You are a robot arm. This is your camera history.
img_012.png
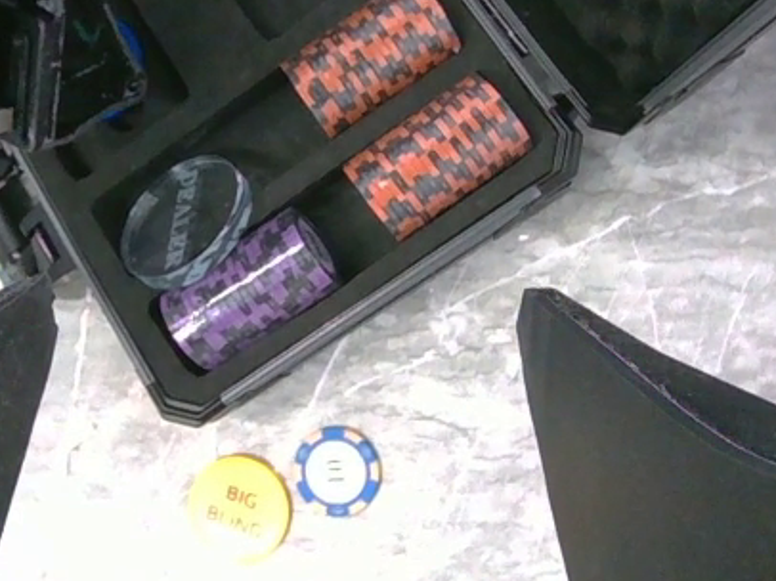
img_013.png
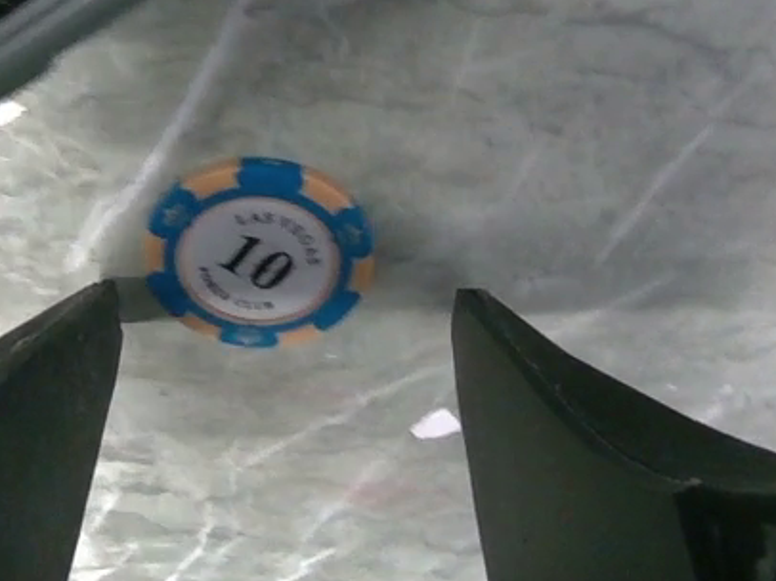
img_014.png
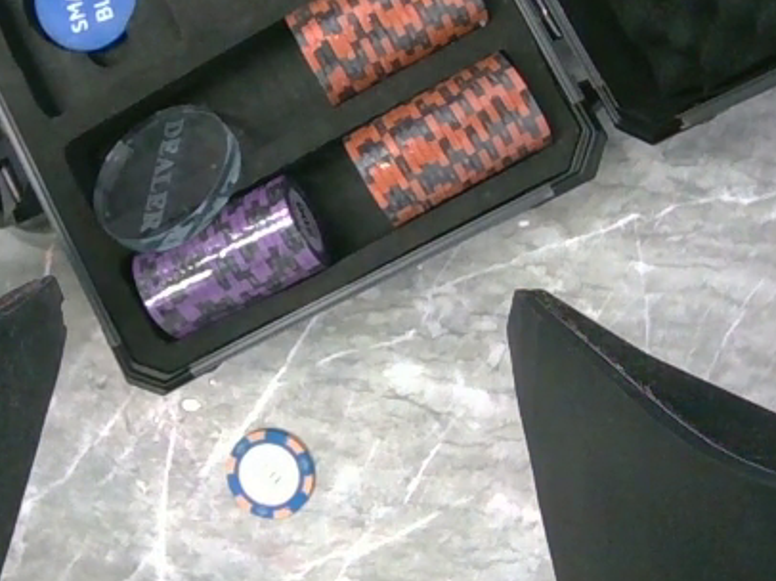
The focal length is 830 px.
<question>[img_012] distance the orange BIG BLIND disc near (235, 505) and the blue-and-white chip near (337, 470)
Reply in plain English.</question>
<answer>Somewhere around 52 millimetres.</answer>
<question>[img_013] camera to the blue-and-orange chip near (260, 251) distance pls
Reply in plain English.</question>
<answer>The depth is 146 millimetres.</answer>
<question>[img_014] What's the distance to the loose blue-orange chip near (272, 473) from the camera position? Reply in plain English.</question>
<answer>About 375 millimetres.</answer>
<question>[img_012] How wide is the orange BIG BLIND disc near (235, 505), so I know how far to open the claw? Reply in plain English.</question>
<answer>Around 50 millimetres, I'd say.</answer>
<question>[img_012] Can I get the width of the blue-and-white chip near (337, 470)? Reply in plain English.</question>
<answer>38 millimetres wide.</answer>
